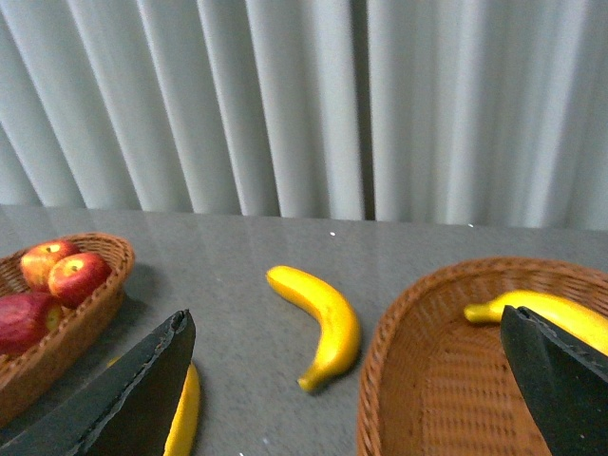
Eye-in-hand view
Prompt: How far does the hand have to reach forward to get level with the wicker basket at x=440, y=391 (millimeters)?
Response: 134 mm

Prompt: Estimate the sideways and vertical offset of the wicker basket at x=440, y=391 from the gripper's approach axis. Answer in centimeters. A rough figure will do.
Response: 11 cm right and 21 cm down

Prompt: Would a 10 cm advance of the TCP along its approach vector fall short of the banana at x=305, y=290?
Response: yes

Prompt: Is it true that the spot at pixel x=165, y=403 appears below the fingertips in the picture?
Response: yes

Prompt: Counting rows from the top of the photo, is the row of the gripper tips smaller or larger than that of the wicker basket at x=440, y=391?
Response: smaller

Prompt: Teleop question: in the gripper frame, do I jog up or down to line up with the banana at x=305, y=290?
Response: down

